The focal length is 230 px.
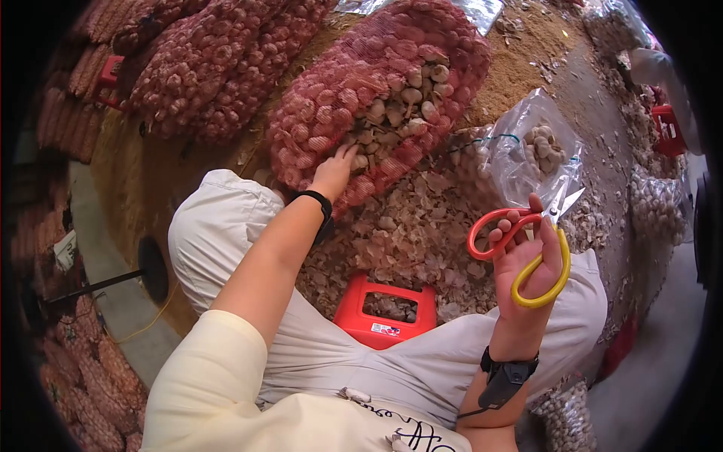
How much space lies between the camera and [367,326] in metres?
0.467

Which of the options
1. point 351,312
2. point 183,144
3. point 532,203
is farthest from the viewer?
point 183,144

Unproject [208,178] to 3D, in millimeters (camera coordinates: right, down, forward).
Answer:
(-362, -125, 456)

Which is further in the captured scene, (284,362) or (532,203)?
(284,362)

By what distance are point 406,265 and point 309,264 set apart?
0.328 m

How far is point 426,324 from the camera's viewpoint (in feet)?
1.698

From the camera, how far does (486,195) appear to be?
1.763ft

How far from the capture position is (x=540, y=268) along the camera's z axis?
18.6 cm

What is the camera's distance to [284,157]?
1.801 ft

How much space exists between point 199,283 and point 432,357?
0.405m

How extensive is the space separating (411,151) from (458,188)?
0.216 m

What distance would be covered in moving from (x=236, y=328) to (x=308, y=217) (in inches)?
8.97

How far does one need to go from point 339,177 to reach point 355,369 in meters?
0.366

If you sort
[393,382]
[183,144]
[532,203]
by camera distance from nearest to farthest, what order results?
1. [532,203]
2. [393,382]
3. [183,144]

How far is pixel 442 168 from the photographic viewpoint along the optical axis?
2.164 ft

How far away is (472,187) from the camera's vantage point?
1.853 ft

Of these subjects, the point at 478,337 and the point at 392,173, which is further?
the point at 392,173

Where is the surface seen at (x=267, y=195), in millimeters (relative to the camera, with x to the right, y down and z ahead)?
(-228, -86, 536)

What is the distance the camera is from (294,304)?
410 millimetres

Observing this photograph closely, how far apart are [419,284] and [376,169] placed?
0.376 metres

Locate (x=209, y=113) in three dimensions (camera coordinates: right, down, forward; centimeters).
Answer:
(-51.8, -40.2, 59.8)

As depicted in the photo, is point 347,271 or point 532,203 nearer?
point 532,203

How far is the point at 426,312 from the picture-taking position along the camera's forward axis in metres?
0.570
